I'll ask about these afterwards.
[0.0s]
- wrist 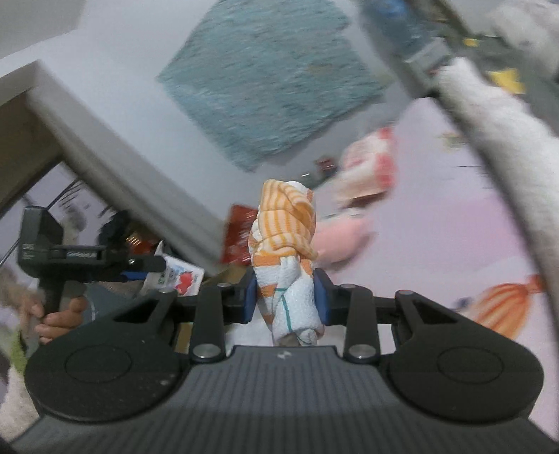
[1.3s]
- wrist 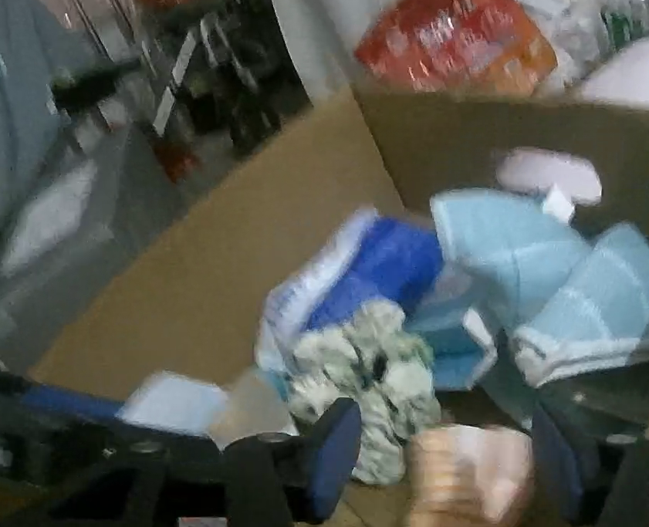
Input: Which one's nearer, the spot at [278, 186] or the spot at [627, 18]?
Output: In this photo, of the spot at [278, 186] and the spot at [627, 18], the one closer to the camera is the spot at [278, 186].
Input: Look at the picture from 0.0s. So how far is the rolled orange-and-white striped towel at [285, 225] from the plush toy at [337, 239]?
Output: Measured in 3D, the distance from the rolled orange-and-white striped towel at [285, 225] to the plush toy at [337, 239] is 32.7 centimetres.
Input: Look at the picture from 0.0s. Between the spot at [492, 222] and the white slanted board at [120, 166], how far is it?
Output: The distance of the white slanted board at [120, 166] from the spot at [492, 222] is about 205.4 centimetres.
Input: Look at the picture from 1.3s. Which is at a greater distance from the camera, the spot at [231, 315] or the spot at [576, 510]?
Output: From the camera's viewpoint, the farther of the spot at [231, 315] and the spot at [576, 510] is the spot at [231, 315].
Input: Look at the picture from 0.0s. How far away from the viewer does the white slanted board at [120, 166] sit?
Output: The depth at the white slanted board at [120, 166] is 164.8 centimetres.
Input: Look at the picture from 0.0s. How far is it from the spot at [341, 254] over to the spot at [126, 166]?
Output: Going straight from the spot at [341, 254] to the spot at [126, 166] covers 178.5 centimetres.
